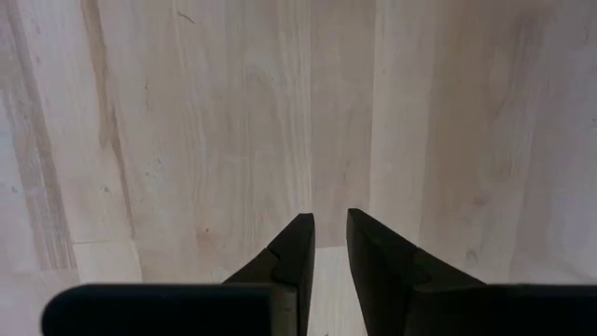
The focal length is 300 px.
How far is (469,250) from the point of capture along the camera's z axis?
0.269 meters

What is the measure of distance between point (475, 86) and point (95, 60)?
27.9 cm

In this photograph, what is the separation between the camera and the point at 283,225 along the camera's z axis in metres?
0.245

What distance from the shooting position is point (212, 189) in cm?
23.1

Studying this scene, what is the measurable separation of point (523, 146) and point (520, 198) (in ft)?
0.154

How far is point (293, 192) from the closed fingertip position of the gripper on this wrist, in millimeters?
131

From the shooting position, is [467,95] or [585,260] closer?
[467,95]

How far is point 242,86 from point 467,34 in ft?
0.573

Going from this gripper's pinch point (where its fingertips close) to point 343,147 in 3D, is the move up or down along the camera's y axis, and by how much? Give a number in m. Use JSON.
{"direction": "up", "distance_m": 0.036}

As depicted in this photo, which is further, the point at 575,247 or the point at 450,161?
the point at 575,247

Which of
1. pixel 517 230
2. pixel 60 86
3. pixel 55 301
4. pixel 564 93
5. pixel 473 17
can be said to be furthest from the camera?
pixel 517 230

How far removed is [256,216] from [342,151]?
3.35 inches

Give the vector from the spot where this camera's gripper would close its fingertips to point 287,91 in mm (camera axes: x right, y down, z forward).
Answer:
(-20, -77, 111)

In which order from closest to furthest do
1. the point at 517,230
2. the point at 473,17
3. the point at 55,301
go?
the point at 55,301
the point at 473,17
the point at 517,230

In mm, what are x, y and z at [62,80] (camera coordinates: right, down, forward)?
(-162, -61, 202)

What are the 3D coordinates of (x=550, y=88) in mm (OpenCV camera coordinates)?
(205, -67, 242)

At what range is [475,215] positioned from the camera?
0.859 ft

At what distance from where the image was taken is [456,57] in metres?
0.229

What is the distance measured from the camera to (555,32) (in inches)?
9.13

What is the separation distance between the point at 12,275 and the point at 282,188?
0.219m

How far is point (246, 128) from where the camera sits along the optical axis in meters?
0.223

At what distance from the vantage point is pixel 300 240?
0.077 m

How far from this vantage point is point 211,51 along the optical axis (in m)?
0.209

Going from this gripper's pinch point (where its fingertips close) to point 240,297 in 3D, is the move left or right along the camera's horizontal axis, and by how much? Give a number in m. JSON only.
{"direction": "left", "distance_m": 0.017}

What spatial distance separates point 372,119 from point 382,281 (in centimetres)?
17.9

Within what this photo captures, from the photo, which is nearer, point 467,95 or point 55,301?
point 55,301

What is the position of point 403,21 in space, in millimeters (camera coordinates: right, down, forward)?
(76, -109, 218)
